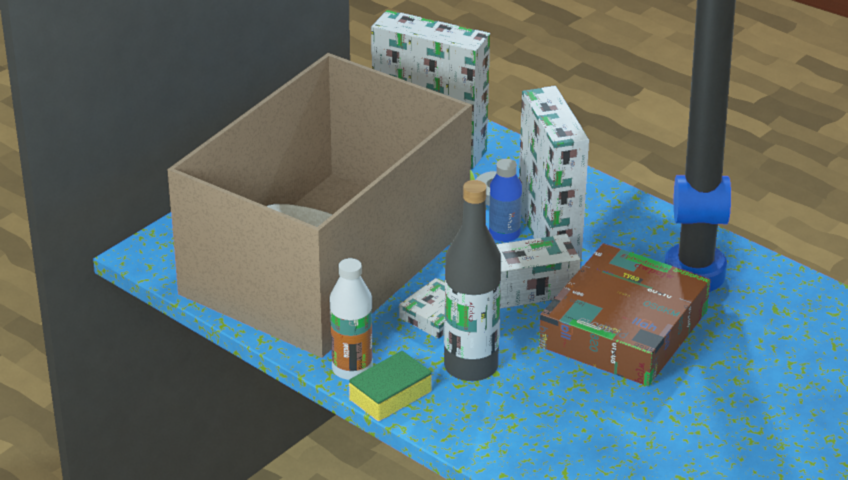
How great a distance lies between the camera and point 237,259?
2.915 m

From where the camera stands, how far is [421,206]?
118.74 inches

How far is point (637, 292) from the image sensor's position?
294.3 centimetres

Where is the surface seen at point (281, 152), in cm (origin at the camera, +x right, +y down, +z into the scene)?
(-21.4, -13.2, 313.1)

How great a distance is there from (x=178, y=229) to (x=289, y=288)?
19.7 cm

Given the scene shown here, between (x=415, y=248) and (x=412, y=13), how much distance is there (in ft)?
7.530

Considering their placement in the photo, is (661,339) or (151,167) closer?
(661,339)

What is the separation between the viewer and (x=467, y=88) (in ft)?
10.547

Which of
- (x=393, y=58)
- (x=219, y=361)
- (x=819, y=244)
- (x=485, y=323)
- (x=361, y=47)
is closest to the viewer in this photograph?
(x=485, y=323)

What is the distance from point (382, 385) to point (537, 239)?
36.8cm

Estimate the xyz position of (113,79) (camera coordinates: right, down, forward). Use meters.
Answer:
(-0.471, -0.243, 3.156)

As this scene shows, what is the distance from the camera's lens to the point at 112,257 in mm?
3106

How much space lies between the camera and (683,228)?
9.873 feet

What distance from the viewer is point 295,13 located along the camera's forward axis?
3432 mm

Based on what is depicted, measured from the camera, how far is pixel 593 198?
323.5 cm

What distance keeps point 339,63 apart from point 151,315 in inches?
23.38

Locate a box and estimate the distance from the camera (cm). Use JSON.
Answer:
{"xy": [624, 314], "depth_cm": 290.2}

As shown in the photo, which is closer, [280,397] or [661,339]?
[661,339]
